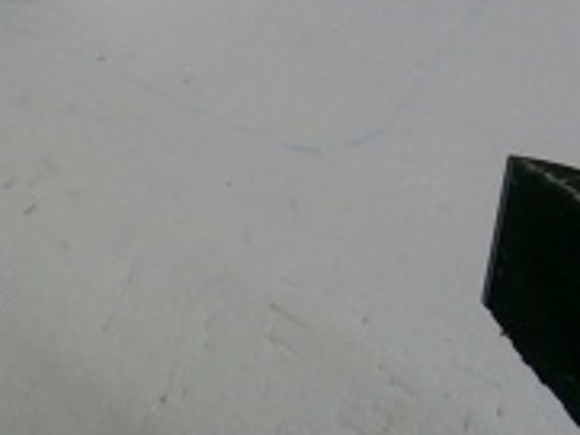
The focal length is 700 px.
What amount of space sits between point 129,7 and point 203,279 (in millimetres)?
156

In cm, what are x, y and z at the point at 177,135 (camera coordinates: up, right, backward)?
(2.9, -4.0, -24.6)

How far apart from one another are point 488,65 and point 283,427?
0.189 meters

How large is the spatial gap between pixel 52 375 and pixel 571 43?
25.8cm

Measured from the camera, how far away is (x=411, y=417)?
18.1cm

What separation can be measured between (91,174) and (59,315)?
0.191 ft

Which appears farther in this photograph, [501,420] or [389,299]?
[389,299]

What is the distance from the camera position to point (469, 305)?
20.9 cm

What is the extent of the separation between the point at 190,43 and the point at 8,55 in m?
0.074

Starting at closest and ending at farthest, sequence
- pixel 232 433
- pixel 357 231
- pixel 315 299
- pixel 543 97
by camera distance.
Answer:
pixel 232 433
pixel 315 299
pixel 357 231
pixel 543 97

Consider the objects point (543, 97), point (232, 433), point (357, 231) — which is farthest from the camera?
point (543, 97)

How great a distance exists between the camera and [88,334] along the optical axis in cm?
18.3

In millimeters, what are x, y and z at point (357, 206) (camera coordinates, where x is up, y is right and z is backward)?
(4, 21, -232)

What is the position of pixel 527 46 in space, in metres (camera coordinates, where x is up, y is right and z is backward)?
(0.072, 0.098, -0.314)

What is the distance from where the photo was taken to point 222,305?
196 millimetres

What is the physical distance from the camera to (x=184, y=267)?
0.204m

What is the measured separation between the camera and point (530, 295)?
10.7cm

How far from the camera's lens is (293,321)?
0.196m

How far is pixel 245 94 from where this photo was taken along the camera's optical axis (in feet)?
0.877

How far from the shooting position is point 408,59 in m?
0.297

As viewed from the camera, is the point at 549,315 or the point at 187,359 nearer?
the point at 549,315

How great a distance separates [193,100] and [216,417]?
0.130 metres
